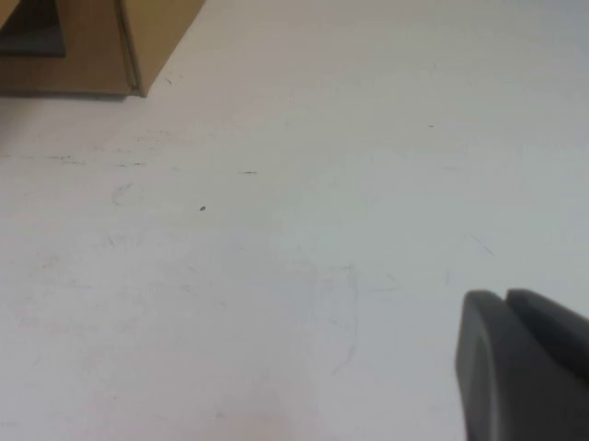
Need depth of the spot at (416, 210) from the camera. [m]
0.387 m
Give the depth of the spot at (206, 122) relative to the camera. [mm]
470 mm
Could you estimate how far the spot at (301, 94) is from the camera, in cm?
51.2 cm
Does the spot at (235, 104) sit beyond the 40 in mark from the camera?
No
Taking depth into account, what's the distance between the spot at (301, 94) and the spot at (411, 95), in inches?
4.0 in
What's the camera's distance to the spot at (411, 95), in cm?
51.5 cm
